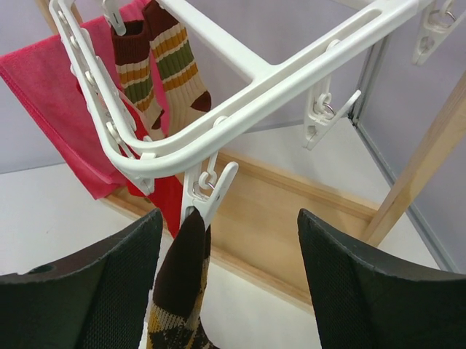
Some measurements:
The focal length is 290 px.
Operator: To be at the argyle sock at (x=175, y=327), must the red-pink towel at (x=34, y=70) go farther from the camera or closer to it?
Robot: closer
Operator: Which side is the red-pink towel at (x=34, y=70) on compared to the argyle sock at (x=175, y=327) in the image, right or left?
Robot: left
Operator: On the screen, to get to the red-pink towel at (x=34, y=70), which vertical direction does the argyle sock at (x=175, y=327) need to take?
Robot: up
